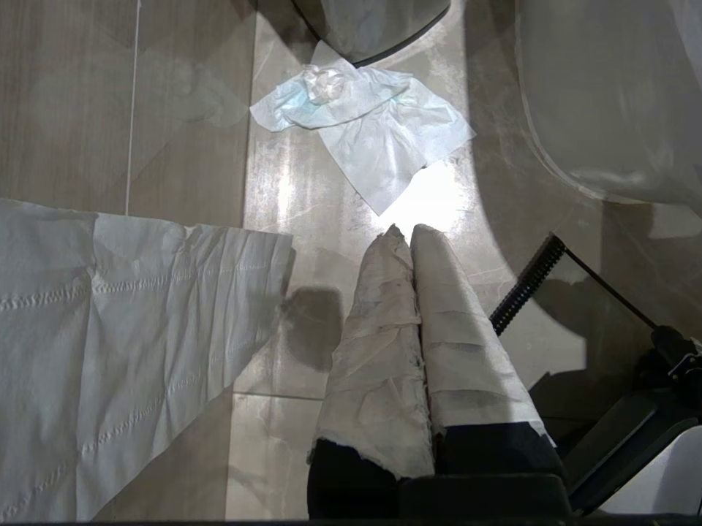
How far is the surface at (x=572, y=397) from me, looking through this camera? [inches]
Approximately 25.1 inches
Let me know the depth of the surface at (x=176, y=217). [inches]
Approximately 18.0 inches
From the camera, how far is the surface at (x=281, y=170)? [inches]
Approximately 25.7 inches
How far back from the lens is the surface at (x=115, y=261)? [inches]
Approximately 6.5 inches
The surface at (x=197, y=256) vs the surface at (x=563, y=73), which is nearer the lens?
The surface at (x=197, y=256)
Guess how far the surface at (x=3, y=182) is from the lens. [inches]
Approximately 9.6 inches
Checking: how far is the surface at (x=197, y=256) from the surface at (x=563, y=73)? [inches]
Approximately 18.5 inches
